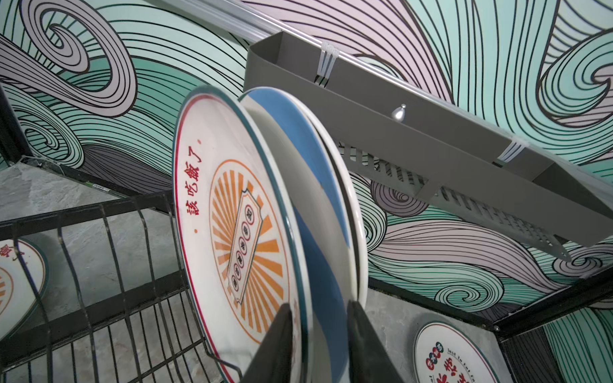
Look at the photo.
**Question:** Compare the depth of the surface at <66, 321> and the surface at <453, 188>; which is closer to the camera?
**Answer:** The surface at <453, 188>

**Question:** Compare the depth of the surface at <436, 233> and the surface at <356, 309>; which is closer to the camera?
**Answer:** The surface at <356, 309>

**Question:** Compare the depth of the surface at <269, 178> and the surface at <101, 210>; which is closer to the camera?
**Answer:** The surface at <269, 178>

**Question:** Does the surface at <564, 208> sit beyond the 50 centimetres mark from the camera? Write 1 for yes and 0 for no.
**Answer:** 0

